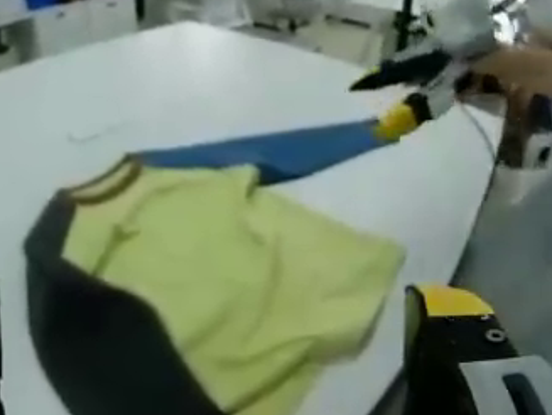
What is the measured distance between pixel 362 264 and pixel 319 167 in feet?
0.616

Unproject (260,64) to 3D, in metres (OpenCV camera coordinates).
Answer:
(-0.032, -0.371, 0.888)

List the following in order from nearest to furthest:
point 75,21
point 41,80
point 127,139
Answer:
point 127,139, point 41,80, point 75,21

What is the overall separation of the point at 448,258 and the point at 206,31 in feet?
3.671

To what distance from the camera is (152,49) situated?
37.74 inches

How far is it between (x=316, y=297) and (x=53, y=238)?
0.304 meters

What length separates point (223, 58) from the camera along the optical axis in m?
0.916

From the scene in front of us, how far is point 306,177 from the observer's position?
0.518m

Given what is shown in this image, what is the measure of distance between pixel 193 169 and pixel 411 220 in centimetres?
31.3

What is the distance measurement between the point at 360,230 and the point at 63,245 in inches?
13.96

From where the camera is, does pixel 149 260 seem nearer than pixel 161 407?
No

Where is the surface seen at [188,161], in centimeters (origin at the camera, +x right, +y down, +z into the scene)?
(-13.0, -6.8, 51.9)

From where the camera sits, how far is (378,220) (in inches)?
17.96

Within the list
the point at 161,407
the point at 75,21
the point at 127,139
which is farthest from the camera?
the point at 75,21

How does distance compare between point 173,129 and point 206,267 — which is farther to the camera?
point 173,129

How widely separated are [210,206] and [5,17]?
2309 mm

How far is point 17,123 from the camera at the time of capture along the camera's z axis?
0.566 metres

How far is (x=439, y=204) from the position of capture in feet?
1.604

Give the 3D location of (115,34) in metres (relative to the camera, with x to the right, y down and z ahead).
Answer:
(-1.147, -1.250, 2.201)

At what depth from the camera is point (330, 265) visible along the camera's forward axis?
392 millimetres

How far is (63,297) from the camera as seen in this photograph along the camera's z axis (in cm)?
28.6

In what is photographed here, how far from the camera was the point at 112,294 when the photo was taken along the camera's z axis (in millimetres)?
311
